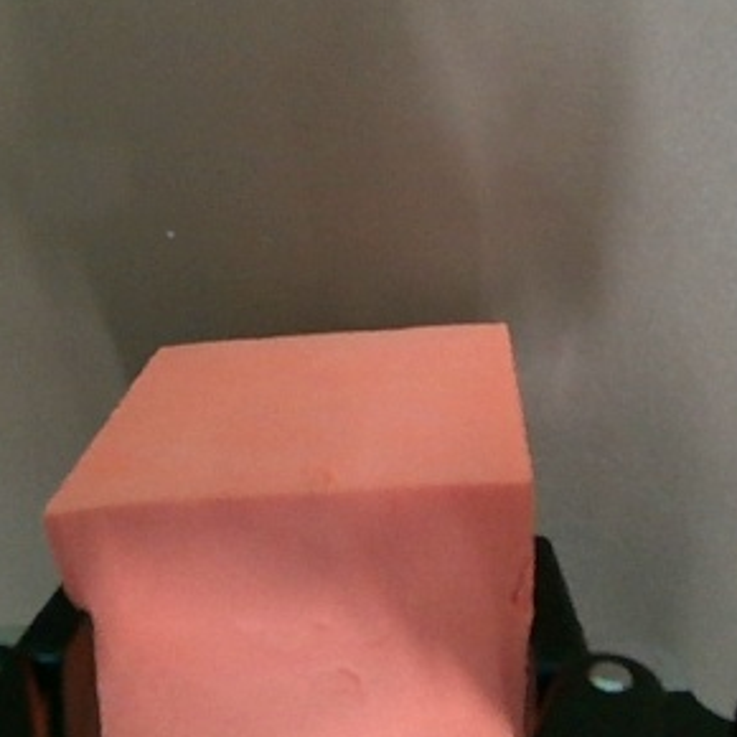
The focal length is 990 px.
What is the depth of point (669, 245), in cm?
17.0
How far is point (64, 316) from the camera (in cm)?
20.3
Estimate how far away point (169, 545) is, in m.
0.124
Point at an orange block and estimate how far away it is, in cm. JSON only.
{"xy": [290, 527], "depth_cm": 12.3}
